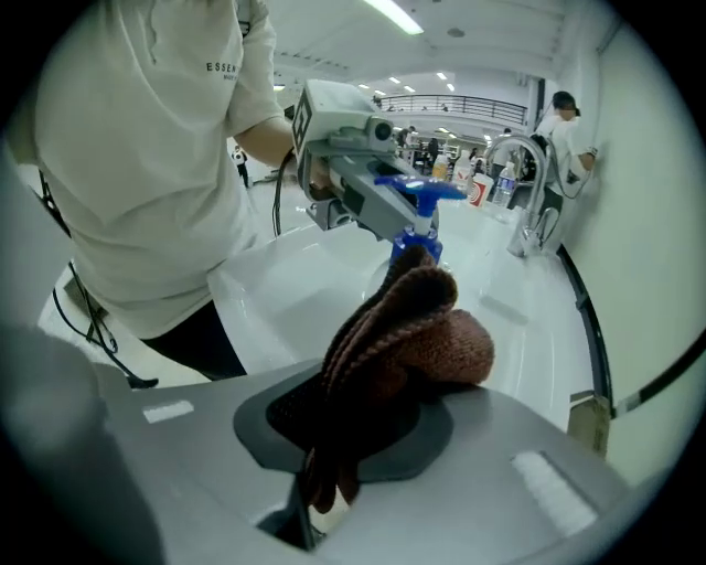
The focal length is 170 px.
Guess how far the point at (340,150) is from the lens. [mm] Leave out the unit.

126

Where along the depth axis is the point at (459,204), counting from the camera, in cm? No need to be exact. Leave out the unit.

61

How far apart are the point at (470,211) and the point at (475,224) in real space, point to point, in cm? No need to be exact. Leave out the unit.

13

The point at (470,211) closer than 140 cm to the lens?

Yes

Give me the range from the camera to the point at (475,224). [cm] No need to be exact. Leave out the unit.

48

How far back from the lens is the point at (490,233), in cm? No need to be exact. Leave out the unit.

43

